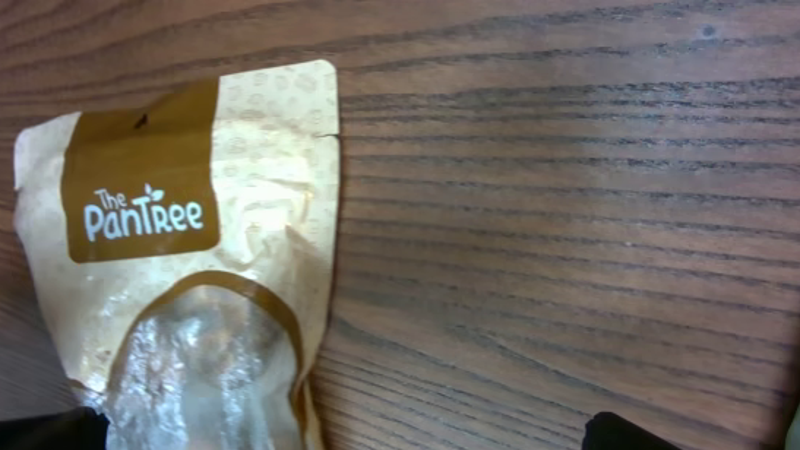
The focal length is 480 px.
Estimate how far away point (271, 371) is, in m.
0.159
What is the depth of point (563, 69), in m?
0.141
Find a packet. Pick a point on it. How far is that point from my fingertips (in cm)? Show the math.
Where the fingertips would meet: pixel (356, 435), depth ≈ 9.5 cm
Packet: pixel (177, 192), depth ≈ 16.9 cm
Ahead = object depth - fingertip depth = 16.9 - 9.5 = 7.4 cm
Right of the fingertips ≈ -6.4 cm
Down from the fingertips ≈ -6.0 cm
Distance = √(ahead² + right² + down²) = √(7.4² + (-6.4)² + (-6.0)²) = 11.5 cm
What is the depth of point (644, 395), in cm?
15.0
